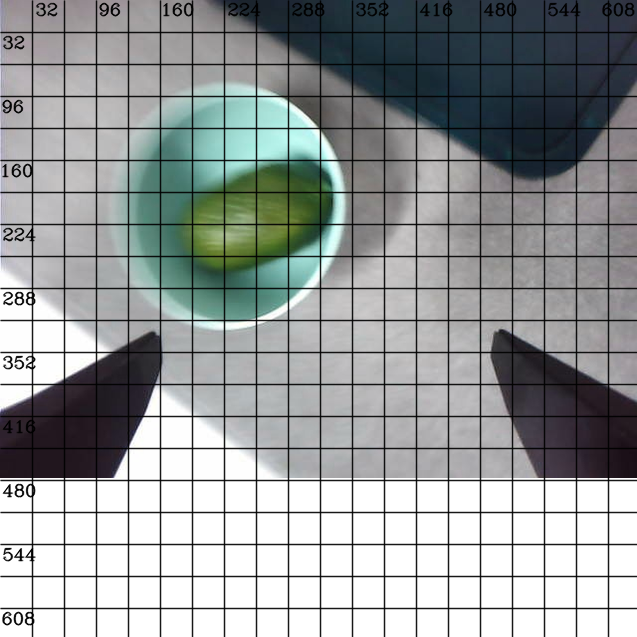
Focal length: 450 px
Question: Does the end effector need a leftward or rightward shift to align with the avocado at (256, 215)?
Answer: Left.

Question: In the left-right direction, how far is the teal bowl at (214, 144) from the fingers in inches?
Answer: Left 2.6 inches.

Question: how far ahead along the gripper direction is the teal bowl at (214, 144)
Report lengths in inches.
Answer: 6.2 inches.

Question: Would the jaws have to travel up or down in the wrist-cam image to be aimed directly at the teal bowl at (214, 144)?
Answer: Up.

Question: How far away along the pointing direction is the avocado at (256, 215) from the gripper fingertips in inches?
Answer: 4.5 inches.

